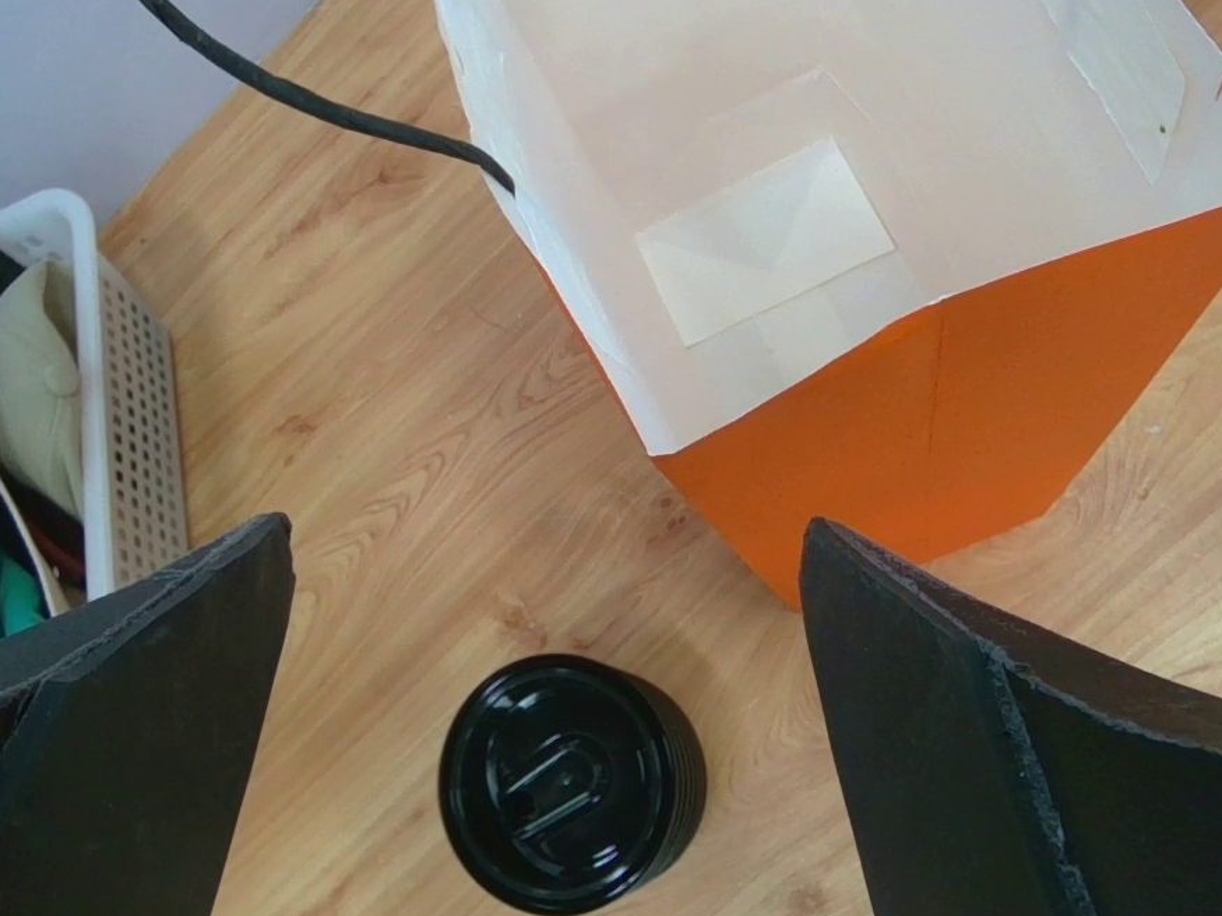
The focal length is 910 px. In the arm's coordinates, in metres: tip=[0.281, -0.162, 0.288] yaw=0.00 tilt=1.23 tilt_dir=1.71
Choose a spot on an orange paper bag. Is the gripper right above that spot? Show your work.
Orange paper bag: pixel (944, 423)
Where the gripper would land: (782, 670)
Gap right in the image ~ 0.067 m
Gap up in the image ~ 0.039 m
Image right, in the arm's axes = (cos(yaw), sin(yaw)) = (cos(0.00), sin(0.00)) = (1.000, 0.000)
Image up, in the arm's axes = (-sin(yaw), cos(yaw)) = (0.000, 1.000)
Move = gap right * image right + gap up * image up = 0.067 * (1.000, 0.000) + 0.039 * (0.000, 1.000) = (0.067, 0.039) m
Goal = tip + move = (0.281, -0.162) + (0.067, 0.039) = (0.348, -0.123) m
Distance to move = sqrt(0.067**2 + 0.039**2) = 0.078 m
Lined up (within 0.02 m)? 0.078 >= 0.02, so no
